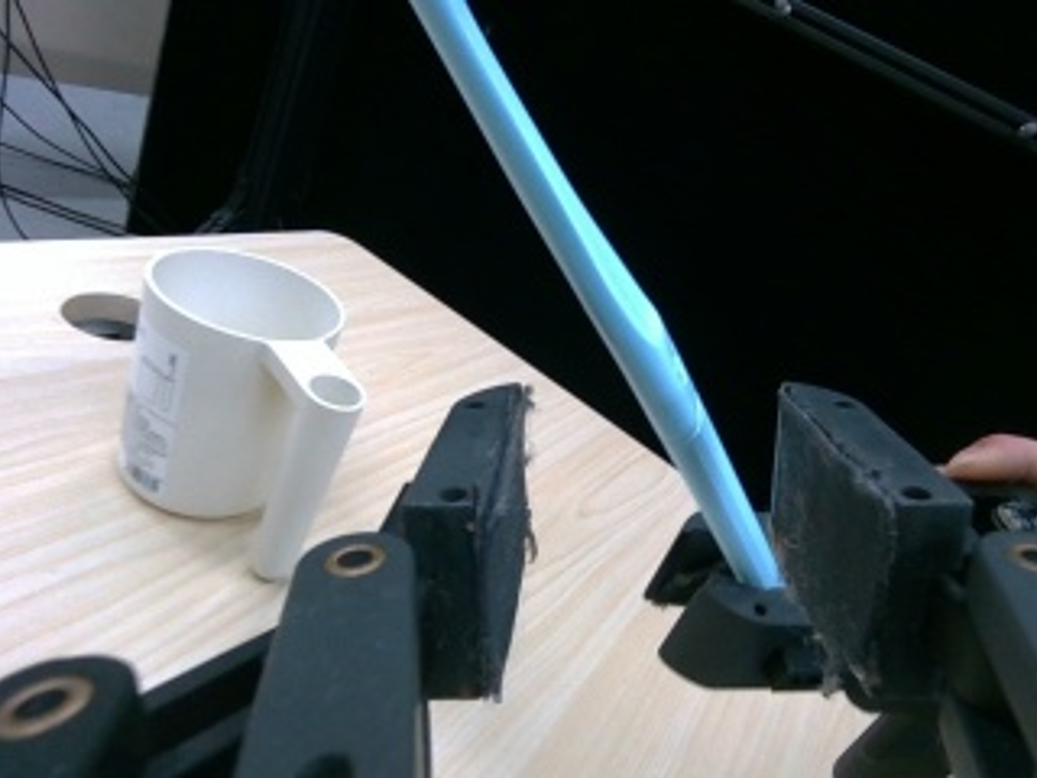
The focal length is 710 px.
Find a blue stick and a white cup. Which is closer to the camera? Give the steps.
Blue stick: at (746, 559), depth ≈ 13.9 cm
White cup: at (244, 393), depth ≈ 26.6 cm
Depths: 13.9 < 26.6
Closer to the camera: blue stick
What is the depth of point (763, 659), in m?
0.137
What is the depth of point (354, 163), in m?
1.167
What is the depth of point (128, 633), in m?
0.249
